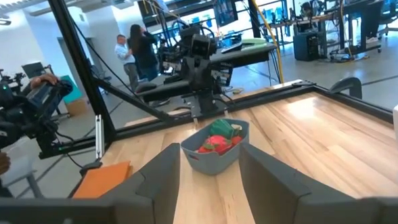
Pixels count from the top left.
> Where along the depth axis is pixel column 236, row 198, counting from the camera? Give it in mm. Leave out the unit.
378
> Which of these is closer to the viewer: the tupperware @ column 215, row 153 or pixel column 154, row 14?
tupperware @ column 215, row 153
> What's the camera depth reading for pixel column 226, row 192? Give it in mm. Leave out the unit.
396
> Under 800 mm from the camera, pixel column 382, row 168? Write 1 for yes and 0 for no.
1
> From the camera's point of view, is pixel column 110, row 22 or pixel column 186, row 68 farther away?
pixel column 110, row 22
